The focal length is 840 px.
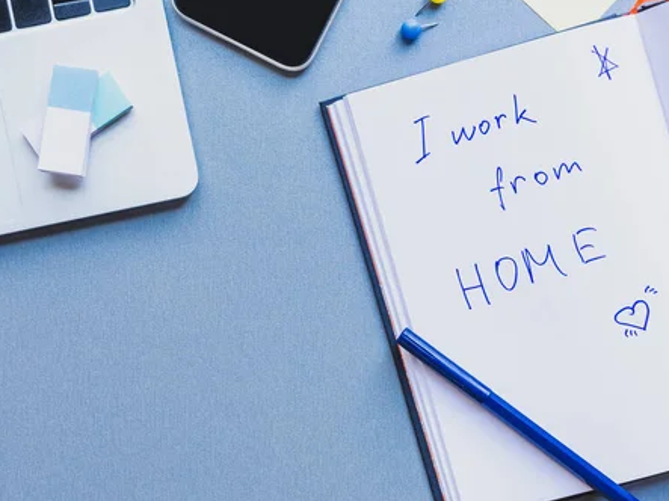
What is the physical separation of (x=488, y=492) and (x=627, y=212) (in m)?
0.18

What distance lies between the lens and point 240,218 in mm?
496

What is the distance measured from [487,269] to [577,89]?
118 millimetres

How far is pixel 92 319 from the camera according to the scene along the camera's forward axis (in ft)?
1.61

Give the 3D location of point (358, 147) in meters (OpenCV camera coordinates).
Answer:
(0.01, -0.06, 0.49)

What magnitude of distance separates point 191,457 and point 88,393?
72mm

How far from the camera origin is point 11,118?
1.53ft

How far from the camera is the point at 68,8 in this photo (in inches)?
18.2

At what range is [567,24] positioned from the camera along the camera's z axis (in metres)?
0.51

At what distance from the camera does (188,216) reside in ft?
1.62

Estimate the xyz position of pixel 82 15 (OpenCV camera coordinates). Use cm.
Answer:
(-14, -13, 46)

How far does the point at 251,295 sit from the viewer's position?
0.49 meters

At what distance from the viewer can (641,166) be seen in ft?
1.64

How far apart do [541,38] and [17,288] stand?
1.12 feet

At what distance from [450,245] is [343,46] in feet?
0.44

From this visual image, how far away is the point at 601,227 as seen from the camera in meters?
0.50

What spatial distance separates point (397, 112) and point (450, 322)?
13 centimetres

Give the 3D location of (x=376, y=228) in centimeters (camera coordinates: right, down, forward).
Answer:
(2, -1, 49)
